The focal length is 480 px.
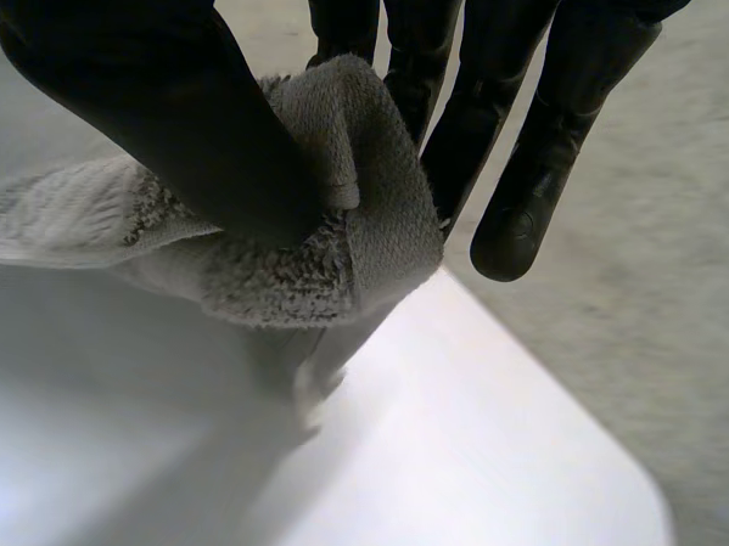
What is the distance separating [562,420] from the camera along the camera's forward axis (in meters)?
0.620

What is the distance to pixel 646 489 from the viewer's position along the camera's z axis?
2.062ft

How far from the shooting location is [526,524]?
16.34 inches

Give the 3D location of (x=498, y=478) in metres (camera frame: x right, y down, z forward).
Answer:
(0.121, 0.186, 0.437)

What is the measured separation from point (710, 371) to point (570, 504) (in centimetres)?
28.5

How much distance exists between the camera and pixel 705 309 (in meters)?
0.600

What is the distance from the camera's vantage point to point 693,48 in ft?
1.806

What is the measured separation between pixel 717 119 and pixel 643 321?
25.7cm

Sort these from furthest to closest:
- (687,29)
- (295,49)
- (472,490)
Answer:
1. (295,49)
2. (687,29)
3. (472,490)

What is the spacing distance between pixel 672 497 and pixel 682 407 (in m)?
0.134

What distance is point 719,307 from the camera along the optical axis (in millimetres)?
593

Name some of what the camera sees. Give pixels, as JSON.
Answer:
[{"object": "towel", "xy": [332, 209]}]

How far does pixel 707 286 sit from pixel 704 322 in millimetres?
47

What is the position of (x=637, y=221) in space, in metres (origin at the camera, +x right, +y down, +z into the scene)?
(0.346, -0.065, 0.612)

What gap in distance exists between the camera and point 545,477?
0.489 m

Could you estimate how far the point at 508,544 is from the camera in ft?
1.256

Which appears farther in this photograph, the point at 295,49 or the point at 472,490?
the point at 295,49
